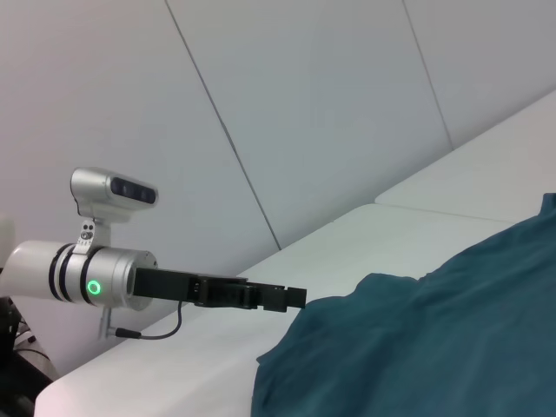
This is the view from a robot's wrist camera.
The point at column 271, row 82 closer than the point at column 102, row 231?
no
Is the point at column 434, row 393 nearer the camera than the point at column 119, row 339 is?
yes
I need the actual distance from the point at column 434, row 393 to the point at column 331, row 135, not the on-screen one. Answer in centimeters. No need to be exact.
59
What's the depth of the point at column 254, row 370 in this frame? Answer in centimeters. No need to be exact.
56
Is the point at column 26, row 88 less than 33cm away from where the picture was taken?
no
Based on this photo, what's the distance between the point at column 102, row 231 and the point at column 254, row 370? Answer in centimeters. No need to be exact.
22
How far is the point at column 331, row 135 from where the picture was taken? Answer in centimeters. No need to be exact.
92
How far is the point at column 271, row 82 located from the point at column 26, row 88? Answer in centimeters. No need to be exact.
36
